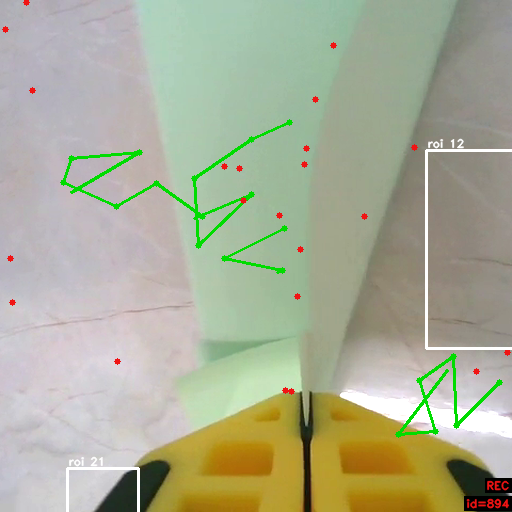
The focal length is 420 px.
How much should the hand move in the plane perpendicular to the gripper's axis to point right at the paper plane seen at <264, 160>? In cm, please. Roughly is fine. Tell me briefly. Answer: Shift 1 centimeter to the left and 5 centimeters up.
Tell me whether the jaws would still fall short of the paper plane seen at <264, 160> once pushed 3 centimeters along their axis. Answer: yes
